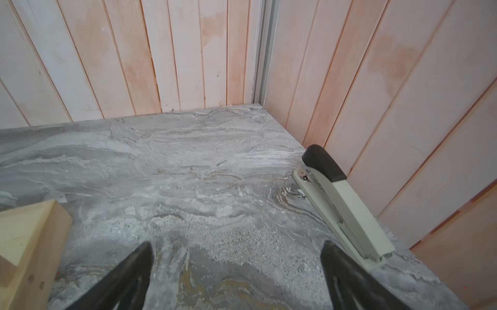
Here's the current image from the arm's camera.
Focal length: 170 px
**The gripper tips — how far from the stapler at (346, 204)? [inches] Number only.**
6.7

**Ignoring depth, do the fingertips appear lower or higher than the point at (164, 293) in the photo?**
higher

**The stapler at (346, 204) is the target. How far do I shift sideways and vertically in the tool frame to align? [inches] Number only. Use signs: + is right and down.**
5.0, 2.2

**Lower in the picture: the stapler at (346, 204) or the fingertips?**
the fingertips

